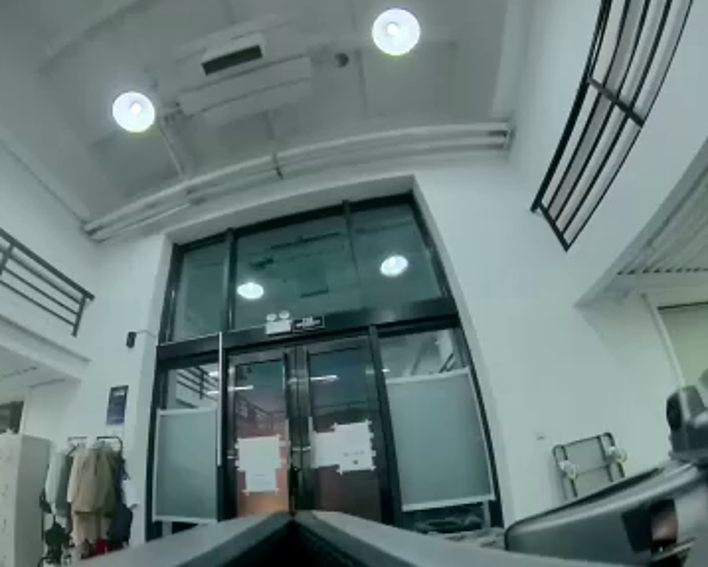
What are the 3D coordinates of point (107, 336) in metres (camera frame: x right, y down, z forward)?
(-3.064, 0.515, 2.914)

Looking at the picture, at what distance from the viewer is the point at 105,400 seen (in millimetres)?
2426

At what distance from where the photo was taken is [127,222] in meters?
3.71

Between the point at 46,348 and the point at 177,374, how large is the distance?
5.284ft

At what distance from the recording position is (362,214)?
4.18 metres

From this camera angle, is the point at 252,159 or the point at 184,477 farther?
the point at 252,159

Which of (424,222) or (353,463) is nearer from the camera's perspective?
(353,463)

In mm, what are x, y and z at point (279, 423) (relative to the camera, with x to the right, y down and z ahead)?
(-683, 1330, 2551)

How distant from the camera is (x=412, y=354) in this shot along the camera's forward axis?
2974 millimetres

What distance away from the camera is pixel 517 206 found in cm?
362.2

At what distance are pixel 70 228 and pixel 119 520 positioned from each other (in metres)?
4.08

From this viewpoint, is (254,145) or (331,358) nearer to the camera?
(331,358)

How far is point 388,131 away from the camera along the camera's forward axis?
3853 mm

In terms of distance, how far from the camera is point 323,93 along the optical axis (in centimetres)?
391.1

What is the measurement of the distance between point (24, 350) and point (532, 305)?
5.23 m

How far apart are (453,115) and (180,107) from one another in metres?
3.64

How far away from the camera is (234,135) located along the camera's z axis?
157.79 inches

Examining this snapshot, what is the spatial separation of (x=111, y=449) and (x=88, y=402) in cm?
97.0

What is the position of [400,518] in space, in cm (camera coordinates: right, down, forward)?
(48.3, 189.8, 200.0)

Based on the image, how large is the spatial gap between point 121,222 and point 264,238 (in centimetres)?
222.3

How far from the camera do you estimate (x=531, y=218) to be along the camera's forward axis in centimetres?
350.9
